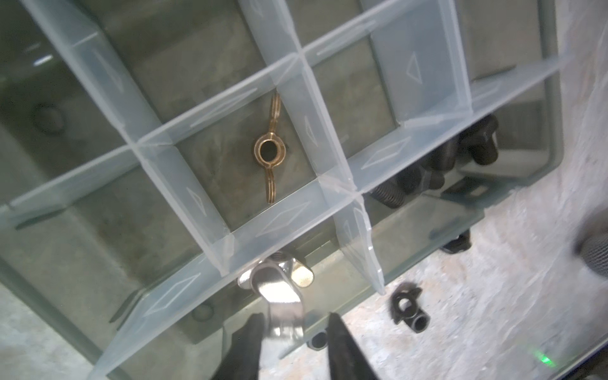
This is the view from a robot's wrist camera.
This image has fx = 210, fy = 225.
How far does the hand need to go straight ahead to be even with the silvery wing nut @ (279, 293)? About 30 mm
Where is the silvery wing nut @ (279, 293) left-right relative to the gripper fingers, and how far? 8 mm to the left
